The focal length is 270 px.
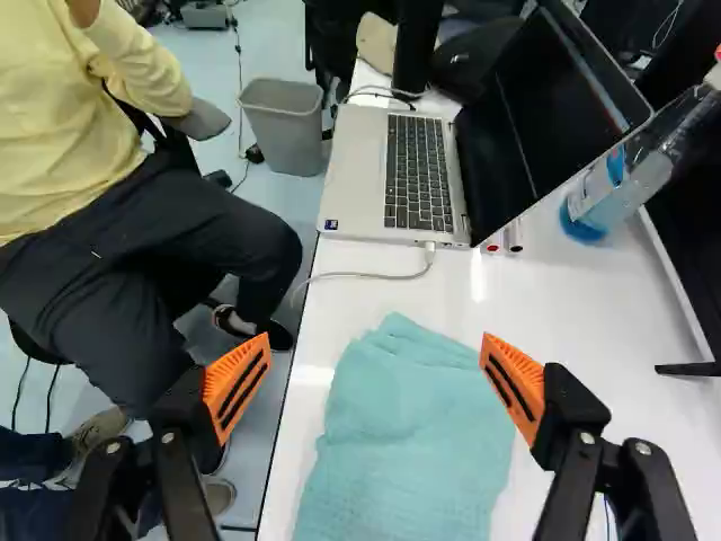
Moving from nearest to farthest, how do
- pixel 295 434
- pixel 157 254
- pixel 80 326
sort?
1. pixel 295 434
2. pixel 80 326
3. pixel 157 254

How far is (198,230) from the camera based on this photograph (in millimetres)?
550

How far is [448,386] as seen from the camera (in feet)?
0.935

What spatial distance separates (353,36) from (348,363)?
1.282 m

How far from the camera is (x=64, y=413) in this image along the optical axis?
90.9 centimetres

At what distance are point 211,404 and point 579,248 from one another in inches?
19.78

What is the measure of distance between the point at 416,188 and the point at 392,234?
101 mm

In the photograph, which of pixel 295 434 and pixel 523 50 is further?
pixel 523 50

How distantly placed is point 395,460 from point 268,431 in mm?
862

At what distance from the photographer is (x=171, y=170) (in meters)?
0.606

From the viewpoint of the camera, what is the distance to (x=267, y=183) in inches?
57.46

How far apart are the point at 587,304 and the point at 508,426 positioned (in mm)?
219

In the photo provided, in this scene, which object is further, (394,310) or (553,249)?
(553,249)

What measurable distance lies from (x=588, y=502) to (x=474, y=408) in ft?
0.670

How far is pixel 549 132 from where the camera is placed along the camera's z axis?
0.310m

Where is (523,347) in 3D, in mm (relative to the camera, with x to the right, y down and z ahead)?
(188, 83, 332)

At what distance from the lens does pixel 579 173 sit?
26.9 centimetres

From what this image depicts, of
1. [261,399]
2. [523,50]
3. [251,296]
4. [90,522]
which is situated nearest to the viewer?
[90,522]

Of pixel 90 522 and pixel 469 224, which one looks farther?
pixel 469 224

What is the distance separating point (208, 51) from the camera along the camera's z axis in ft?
6.685

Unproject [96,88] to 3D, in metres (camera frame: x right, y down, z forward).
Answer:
(-0.504, -0.353, 0.473)

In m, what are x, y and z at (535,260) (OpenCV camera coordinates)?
(0.242, -0.029, 0.396)

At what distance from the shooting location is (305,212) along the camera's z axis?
1383 mm
